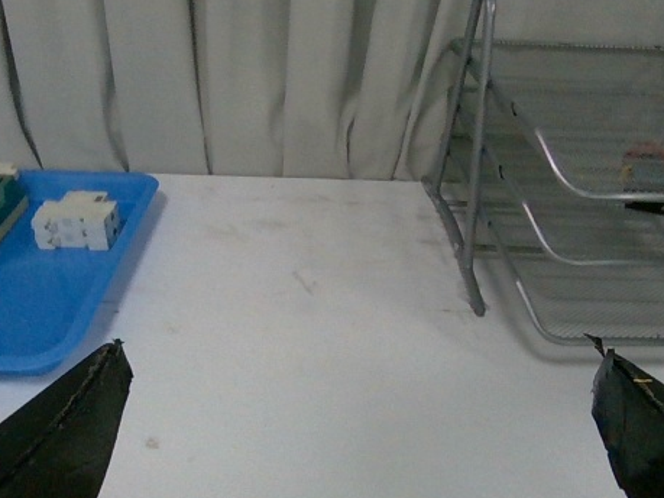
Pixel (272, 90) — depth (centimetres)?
65.9 cm.

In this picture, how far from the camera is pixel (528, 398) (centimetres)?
45.2 cm.

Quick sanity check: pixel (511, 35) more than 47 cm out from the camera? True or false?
True.

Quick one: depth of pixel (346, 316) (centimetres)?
51.9 cm.

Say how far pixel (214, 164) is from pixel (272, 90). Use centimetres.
12.5 cm.

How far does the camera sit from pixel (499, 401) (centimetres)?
44.7 cm.

